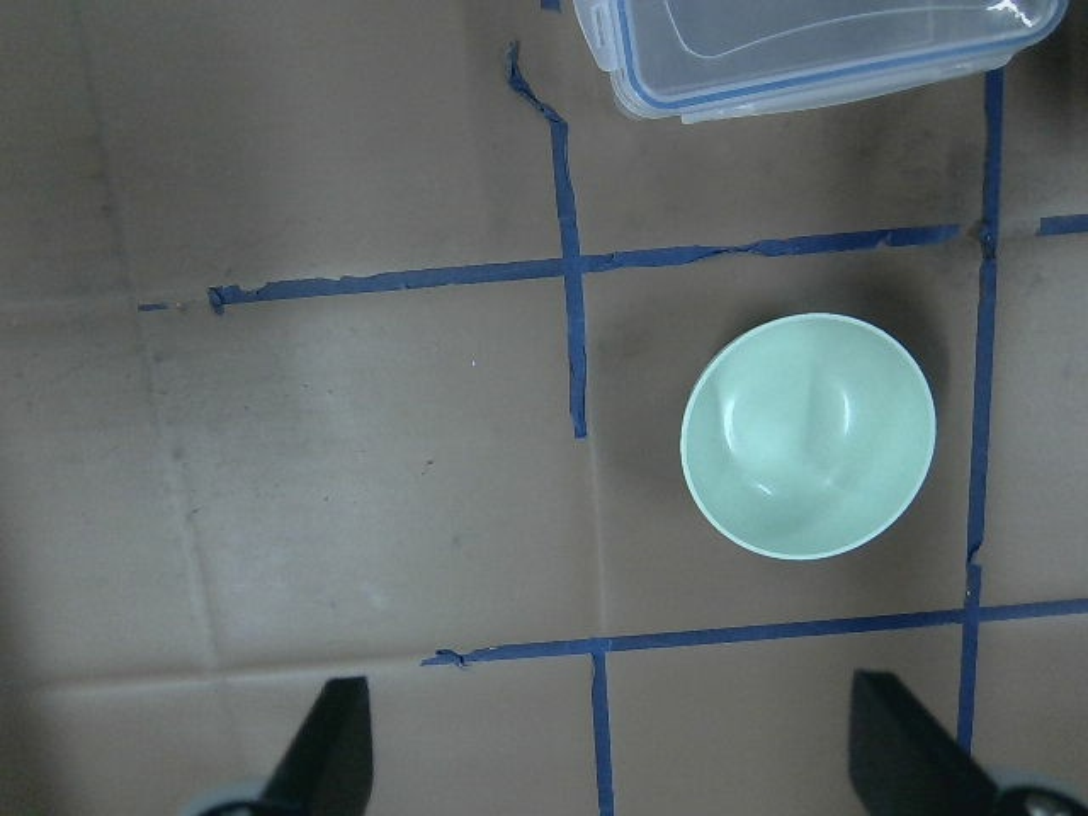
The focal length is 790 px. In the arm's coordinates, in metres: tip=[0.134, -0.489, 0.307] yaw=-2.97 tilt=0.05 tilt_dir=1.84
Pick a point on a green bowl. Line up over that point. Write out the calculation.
Green bowl: pixel (810, 420)
Going straight down, the gripper lands at: (566, 420)
Gap right in the image ≈ 0.141 m
Gap up in the image ≈ -0.001 m
Image right, in the arm's axes = (cos(yaw), sin(yaw)) = (cos(-2.97), sin(-2.97)) = (-0.985, -0.171)
Image up, in the arm's axes = (-sin(yaw), cos(yaw)) = (0.171, -0.985)
Move = gap right * image right + gap up * image up = 0.141 * (-0.985, -0.171) + (-0.001) * (0.171, -0.985) = (-0.139, -0.023) m
Goal = tip + move = (0.134, -0.489) + (-0.139, -0.023) = (-0.005, -0.512) m
Distance to move = sqrt((-0.139)^2 + (-0.023)^2) = 0.141 m
Lined up to begin with (within 0.02 m)? 0.141 >= 0.02, so no
